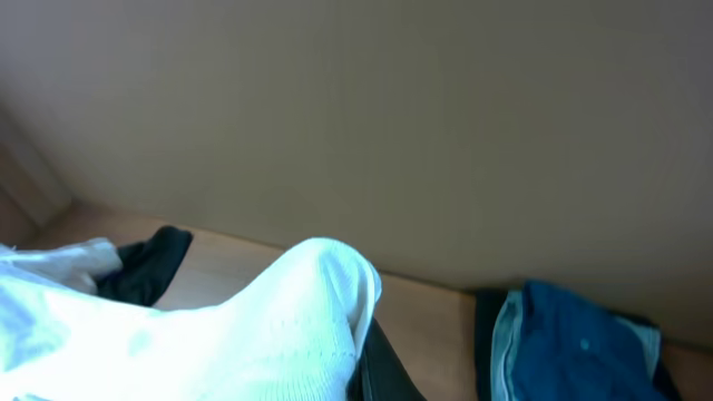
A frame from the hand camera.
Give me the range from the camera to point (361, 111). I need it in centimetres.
approximately 45.7 centimetres
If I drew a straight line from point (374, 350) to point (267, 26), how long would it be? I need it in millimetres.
approximately 419 millimetres
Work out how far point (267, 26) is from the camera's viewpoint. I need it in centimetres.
approximately 40.9 centimetres
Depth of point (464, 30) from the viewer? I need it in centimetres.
approximately 34.4 centimetres
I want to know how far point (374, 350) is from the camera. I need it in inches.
approximately 2.8 inches
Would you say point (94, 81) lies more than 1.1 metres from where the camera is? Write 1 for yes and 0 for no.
0
